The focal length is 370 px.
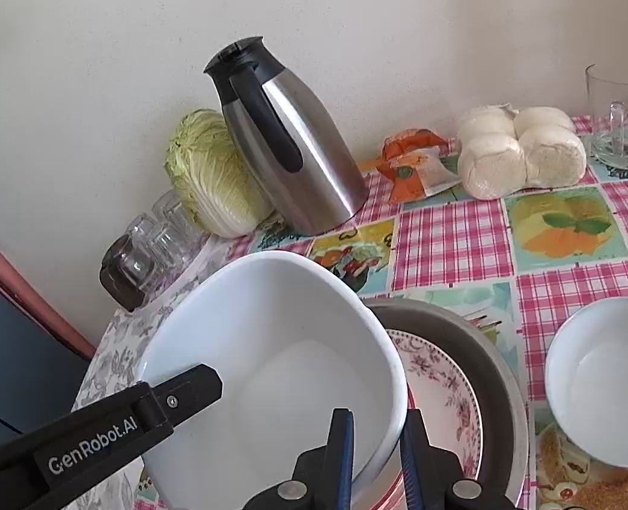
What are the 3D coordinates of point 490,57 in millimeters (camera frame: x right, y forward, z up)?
(244, 454, 313)

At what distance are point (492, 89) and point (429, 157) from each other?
19.9 centimetres

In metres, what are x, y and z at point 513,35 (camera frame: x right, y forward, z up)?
(0.268, 0.417, 0.343)

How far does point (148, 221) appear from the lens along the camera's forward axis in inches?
29.02

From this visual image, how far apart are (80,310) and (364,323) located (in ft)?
5.060

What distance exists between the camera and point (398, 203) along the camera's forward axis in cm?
46.5

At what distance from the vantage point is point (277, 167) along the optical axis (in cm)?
44.9

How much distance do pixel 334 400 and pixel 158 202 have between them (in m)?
0.692

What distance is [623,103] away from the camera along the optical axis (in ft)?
0.868

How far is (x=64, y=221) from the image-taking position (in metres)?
0.920

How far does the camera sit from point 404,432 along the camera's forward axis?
0.094 meters

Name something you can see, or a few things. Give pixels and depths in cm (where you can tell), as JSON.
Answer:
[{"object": "small white bowl", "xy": [627, 381], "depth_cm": 16.5}, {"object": "plate", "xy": [444, 393], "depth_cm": 21.8}, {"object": "glass mug", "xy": [618, 116]}]

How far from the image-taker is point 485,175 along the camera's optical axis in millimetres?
361

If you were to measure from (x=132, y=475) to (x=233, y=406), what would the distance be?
1.104 ft

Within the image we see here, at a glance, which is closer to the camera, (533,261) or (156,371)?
(156,371)

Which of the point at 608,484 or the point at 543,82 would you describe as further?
the point at 543,82

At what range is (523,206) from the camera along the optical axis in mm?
349

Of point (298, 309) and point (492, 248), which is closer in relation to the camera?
point (298, 309)
